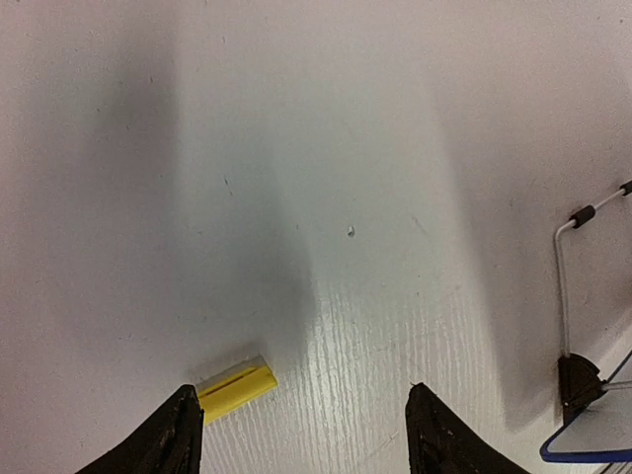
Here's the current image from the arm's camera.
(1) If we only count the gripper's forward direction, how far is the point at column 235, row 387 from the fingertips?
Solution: Looks like 3.2 centimetres.
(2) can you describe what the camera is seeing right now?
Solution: there's a plain pale surface with a small yellow block-like object near the bottom left, and two dark gripper fingers poke in from the bottom edge. on the right there's a thin metal rod with black fittings, next to something with a blue edge. soft shadows fall across the surface.
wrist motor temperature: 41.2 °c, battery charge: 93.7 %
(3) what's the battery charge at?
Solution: the battery charge is at 93.7 %.
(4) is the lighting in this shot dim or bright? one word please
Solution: dim
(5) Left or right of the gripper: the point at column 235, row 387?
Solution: Should be left.
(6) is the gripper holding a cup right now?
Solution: no, it's not holding a cup
